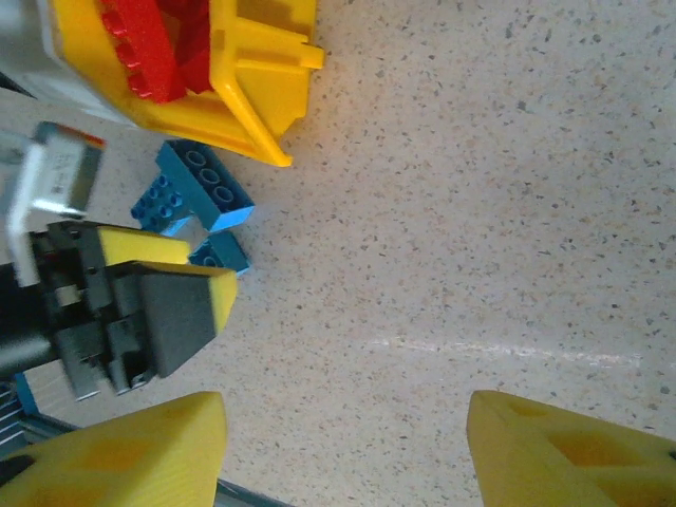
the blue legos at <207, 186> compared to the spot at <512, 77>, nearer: The spot at <512, 77>
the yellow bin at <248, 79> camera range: 18.3 centimeters
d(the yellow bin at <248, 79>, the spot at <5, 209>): 12.2 centimeters
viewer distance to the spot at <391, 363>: 26.1 centimeters
